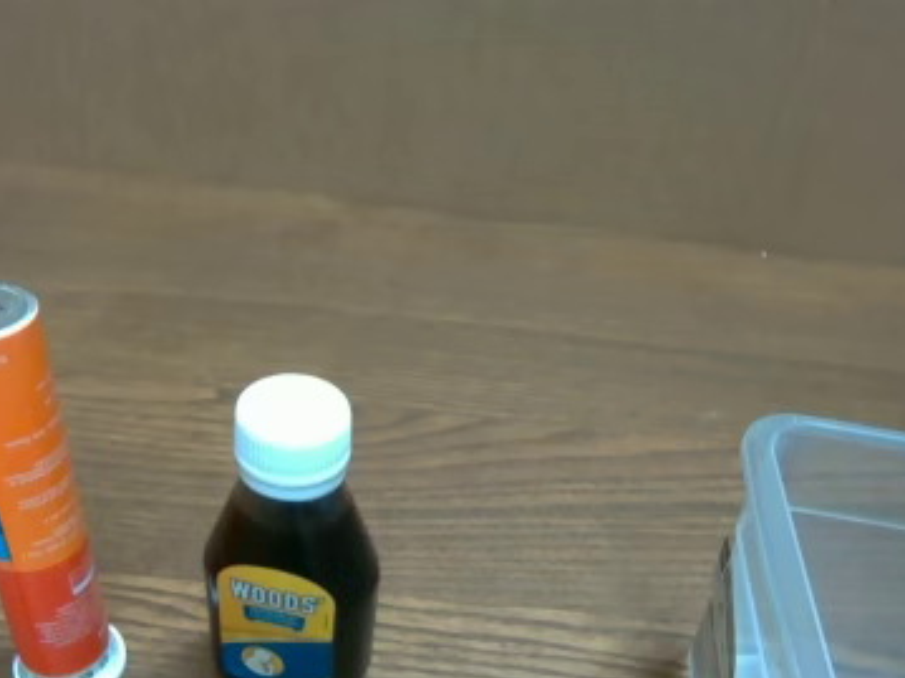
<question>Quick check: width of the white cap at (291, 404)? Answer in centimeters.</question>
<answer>Roughly 2.8 centimeters</answer>
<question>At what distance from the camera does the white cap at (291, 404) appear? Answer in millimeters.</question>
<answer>Roughly 208 millimeters</answer>
